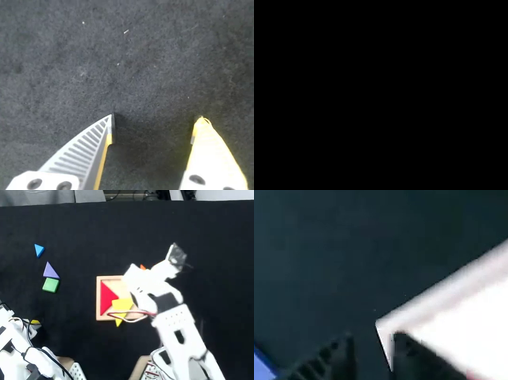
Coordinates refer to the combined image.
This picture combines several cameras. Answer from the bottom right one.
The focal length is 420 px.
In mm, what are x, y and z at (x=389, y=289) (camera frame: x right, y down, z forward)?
(5, 3, 270)

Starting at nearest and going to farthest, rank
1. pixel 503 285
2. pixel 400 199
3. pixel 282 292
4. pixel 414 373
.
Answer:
pixel 414 373
pixel 503 285
pixel 400 199
pixel 282 292

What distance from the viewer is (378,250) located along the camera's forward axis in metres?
0.278

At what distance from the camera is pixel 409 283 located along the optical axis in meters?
0.260

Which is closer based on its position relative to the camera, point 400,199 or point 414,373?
point 414,373

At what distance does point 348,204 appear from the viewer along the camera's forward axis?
0.295m

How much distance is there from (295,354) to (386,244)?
0.386 ft

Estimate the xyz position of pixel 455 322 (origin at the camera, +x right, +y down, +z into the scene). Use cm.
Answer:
(4.2, 2.1, 23.8)

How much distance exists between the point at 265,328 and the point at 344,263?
10.3 cm

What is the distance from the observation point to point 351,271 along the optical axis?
29.2 cm

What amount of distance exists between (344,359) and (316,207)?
0.701ft

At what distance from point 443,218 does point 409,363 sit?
0.477 ft

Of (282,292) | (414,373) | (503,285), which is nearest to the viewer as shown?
(414,373)

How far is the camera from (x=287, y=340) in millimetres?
333

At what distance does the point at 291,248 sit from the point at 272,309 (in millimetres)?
52

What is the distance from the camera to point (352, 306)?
290 millimetres

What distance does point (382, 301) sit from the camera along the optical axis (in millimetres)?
274

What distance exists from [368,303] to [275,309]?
0.099 metres

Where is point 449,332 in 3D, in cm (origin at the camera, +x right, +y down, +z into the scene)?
(3.9, 2.7, 24.0)

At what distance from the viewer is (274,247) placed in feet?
1.142

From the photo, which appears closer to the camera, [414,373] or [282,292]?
[414,373]

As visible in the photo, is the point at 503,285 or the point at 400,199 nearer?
the point at 503,285

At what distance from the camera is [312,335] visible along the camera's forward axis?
0.315 metres
